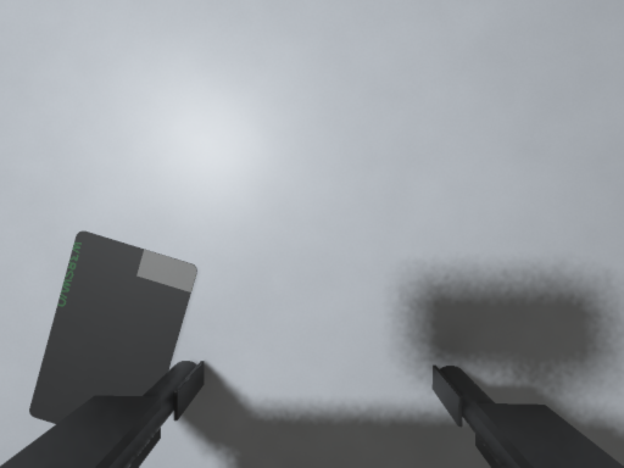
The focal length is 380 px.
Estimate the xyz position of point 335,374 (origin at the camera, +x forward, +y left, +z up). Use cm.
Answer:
(16.5, -1.0, -6.1)

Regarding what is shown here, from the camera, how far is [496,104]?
0.517 feet

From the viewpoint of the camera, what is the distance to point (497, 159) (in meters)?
0.159

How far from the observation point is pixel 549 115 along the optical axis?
15.7 centimetres

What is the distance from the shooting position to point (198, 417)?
167 millimetres

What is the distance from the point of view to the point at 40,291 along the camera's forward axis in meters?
0.165

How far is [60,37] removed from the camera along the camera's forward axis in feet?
0.522

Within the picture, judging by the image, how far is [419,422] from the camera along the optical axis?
165 millimetres

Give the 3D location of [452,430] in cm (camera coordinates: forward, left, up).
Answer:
(16.5, -6.1, -8.6)

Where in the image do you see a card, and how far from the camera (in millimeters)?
(111, 324), 165 millimeters

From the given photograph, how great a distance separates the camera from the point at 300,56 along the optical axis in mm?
158
